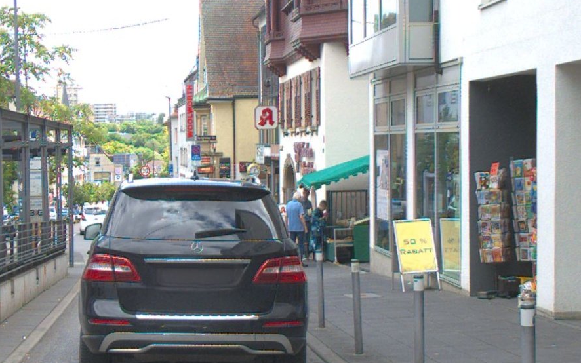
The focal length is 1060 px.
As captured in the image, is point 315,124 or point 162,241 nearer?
point 162,241

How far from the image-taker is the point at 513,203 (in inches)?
642

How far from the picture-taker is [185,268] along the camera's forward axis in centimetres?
810

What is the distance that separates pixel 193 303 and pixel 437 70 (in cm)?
1055

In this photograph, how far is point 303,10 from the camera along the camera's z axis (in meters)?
29.1

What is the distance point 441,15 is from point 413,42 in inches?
23.6

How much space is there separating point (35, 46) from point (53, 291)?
49.6 feet

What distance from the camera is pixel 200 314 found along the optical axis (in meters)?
8.08

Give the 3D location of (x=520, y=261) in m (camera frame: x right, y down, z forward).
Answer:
(3.43, 1.15, 16.41)

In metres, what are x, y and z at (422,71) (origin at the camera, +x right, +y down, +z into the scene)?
(2.28, -1.82, 18.87)

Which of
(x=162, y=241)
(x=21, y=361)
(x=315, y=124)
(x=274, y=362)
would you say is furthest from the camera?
(x=315, y=124)

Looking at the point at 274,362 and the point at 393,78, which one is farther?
the point at 393,78

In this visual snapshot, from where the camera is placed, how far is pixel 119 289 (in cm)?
802

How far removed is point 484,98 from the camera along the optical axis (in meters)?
16.2

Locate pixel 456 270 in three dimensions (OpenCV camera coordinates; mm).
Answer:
(2664, 1389, 17541)

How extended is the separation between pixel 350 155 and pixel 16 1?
10.1 m

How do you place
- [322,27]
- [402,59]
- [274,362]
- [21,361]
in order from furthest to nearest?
1. [322,27]
2. [402,59]
3. [21,361]
4. [274,362]

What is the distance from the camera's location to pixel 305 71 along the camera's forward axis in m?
32.2

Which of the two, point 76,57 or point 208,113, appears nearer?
point 76,57

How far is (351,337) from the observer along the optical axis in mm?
12355

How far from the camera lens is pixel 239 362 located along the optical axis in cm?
840

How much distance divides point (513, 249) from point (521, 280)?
1.86 feet

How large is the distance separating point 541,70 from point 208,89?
51.7 metres
